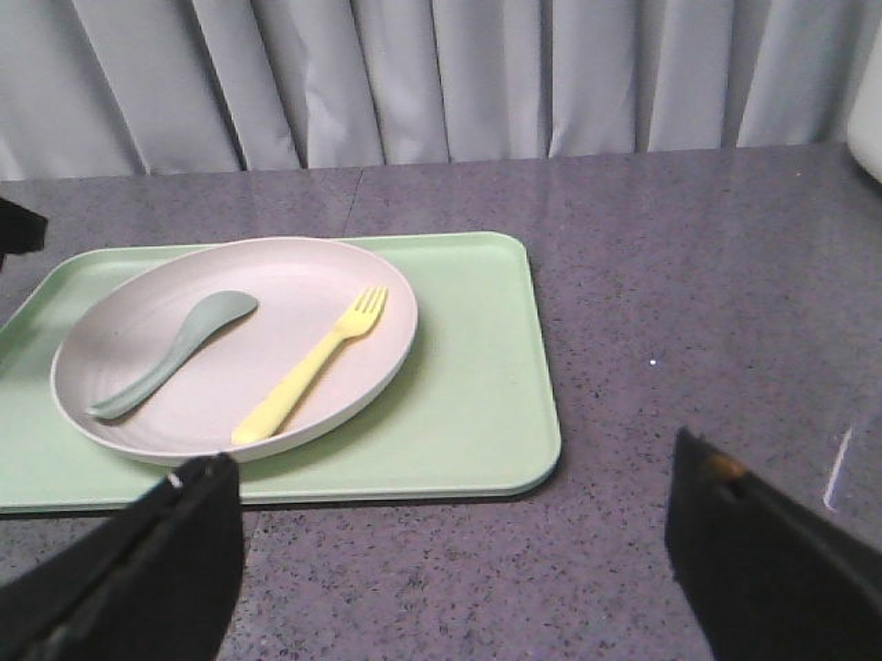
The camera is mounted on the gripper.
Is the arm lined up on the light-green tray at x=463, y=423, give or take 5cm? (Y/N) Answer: N
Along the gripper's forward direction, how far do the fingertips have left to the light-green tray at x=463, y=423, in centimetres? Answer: 24.8cm
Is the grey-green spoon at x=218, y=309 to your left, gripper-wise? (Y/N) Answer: Y
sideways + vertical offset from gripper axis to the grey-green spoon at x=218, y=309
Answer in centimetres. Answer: 15.8cm to the left, then 9.2cm down
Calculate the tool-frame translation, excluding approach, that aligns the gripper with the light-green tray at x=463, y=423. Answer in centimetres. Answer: 1.1cm to the right, then 12.6cm down
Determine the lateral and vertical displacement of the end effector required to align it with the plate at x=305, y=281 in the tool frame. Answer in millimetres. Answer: 107mm to the left, then 88mm down
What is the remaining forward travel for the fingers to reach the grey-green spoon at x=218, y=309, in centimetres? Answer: 34.7cm
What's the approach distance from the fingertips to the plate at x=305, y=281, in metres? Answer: 0.397m
